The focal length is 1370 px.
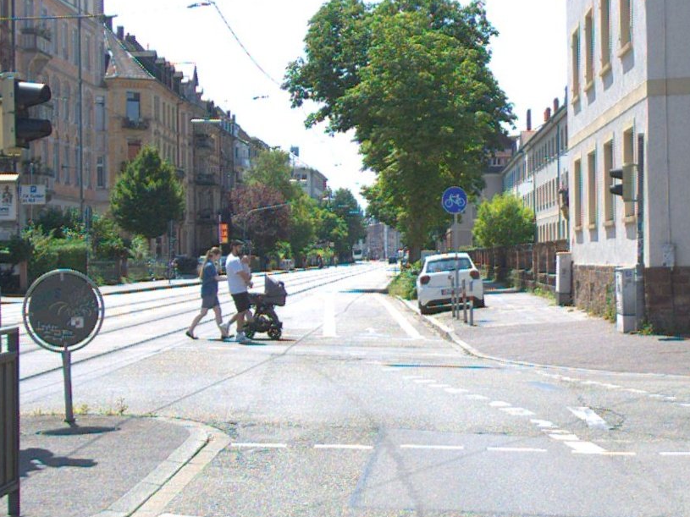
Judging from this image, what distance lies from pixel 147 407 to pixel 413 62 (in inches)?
1561

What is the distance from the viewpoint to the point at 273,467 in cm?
1003

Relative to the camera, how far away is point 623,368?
751 inches

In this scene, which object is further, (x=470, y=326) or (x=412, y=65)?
(x=412, y=65)

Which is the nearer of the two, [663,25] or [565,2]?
[663,25]

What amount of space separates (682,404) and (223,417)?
4.78 meters

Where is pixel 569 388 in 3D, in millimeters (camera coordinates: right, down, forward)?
(2589, 1435, 15666)

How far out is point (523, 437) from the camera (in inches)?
459

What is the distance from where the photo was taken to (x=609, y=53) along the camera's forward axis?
2828 cm

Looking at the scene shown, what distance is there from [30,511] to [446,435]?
443cm

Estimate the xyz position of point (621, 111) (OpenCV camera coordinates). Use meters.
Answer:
(5.32, -2.69, 26.01)

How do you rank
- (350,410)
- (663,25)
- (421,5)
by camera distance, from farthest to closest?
(421,5)
(663,25)
(350,410)

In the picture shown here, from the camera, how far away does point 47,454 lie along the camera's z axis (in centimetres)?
1045

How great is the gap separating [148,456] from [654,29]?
15.2 m

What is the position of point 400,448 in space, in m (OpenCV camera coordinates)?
(0.45, 1.45, 10.91)

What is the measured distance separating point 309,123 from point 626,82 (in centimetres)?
4101

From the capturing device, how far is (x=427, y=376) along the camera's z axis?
17371 millimetres

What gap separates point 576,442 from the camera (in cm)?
1145

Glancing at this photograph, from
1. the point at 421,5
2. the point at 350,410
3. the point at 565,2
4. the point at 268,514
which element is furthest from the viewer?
the point at 421,5

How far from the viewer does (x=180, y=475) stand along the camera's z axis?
384 inches

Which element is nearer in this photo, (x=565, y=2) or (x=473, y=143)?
(x=565, y=2)

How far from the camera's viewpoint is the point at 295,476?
970 centimetres

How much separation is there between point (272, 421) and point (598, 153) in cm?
1826
